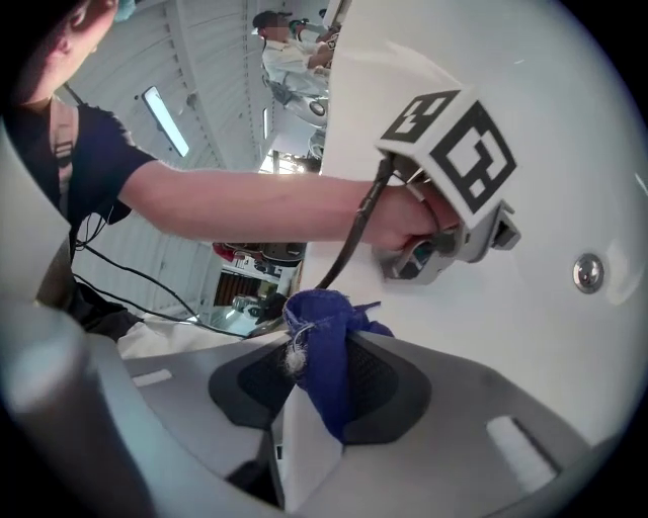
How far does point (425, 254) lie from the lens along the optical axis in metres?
0.126

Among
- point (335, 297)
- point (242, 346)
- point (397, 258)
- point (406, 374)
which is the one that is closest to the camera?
point (406, 374)

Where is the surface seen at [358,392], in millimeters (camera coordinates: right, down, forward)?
(23, 86, 78)

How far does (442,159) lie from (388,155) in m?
0.042

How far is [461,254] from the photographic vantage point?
9.9 cm

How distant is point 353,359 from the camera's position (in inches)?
3.46

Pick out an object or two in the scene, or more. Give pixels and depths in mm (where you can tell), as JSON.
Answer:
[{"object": "strip light", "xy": [162, 108]}, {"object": "bunched dark-blue cloth", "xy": [324, 344], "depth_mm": 90}]

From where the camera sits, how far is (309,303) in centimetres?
10.2

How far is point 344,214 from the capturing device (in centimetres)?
11.9

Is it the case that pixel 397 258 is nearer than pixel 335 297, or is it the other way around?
pixel 335 297

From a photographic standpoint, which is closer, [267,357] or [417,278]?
[267,357]

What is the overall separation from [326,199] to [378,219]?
0.045 meters

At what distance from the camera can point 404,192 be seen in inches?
4.33

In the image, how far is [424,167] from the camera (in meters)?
0.070

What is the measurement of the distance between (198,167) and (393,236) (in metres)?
4.118

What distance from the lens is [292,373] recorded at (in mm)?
84

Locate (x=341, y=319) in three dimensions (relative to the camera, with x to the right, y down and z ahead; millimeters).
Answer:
(13, 42, 99)

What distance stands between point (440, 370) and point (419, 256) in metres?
0.105
